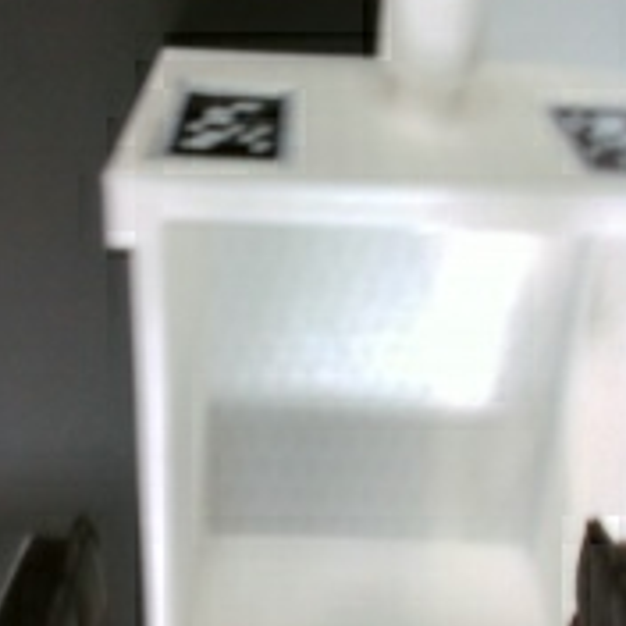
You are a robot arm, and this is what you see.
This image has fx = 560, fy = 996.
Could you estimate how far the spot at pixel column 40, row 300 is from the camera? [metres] 0.147 metres
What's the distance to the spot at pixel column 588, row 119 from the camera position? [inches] 4.6 inches
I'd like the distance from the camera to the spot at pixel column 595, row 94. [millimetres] 125 millimetres
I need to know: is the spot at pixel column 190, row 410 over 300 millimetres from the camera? No
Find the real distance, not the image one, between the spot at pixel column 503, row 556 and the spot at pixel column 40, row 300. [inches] 5.4 inches
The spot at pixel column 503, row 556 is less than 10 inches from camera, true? Yes
